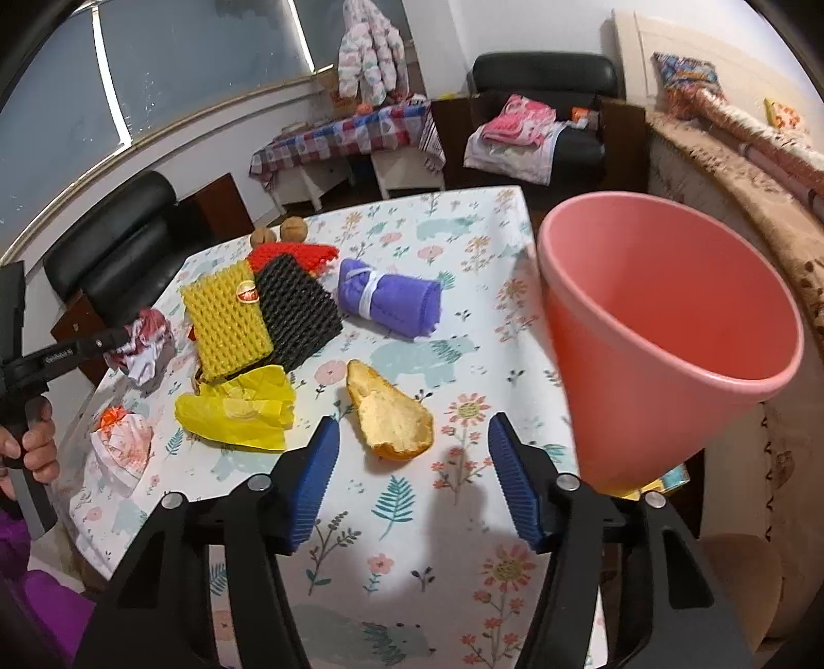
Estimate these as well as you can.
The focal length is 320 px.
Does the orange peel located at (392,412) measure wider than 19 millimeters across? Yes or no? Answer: yes
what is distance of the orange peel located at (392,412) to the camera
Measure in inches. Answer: approx. 6.3 inches
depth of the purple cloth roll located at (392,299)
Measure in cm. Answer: approx. 20.4 centimeters
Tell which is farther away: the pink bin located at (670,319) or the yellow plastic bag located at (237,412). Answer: the pink bin
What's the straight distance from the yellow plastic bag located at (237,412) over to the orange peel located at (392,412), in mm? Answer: approx. 91 millimeters
